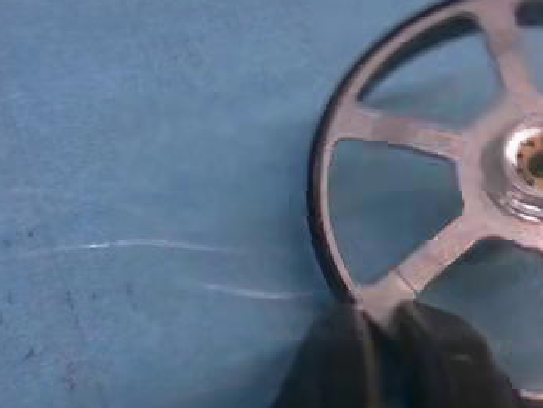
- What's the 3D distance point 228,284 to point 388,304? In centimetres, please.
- 3.2 cm.
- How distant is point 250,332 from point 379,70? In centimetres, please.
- 5.4 cm.
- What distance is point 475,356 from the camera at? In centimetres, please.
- 7.5 cm.
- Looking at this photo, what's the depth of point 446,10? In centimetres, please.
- 10.9 cm.
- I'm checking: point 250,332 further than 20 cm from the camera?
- Nope.
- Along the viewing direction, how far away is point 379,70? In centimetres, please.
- 11.5 cm.
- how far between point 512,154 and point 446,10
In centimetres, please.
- 2.8 cm.
